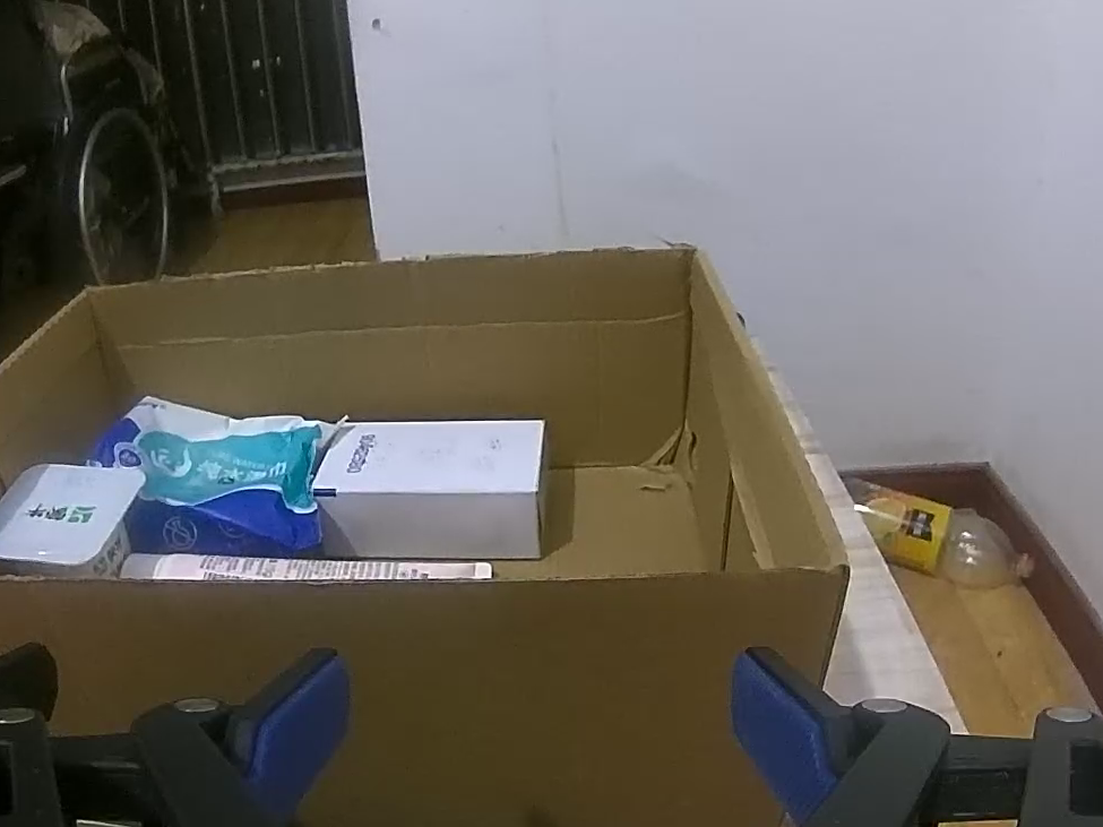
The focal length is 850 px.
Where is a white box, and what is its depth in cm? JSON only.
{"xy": [402, 489], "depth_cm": 34.5}
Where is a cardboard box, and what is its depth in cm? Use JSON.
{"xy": [546, 708], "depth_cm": 19.5}
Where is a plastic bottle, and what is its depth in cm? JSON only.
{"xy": [923, 535], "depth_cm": 106.5}
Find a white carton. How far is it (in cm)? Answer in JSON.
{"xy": [55, 519], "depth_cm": 28.7}
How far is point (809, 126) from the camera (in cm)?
99.5
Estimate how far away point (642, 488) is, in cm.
40.3
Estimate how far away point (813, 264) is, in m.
1.095
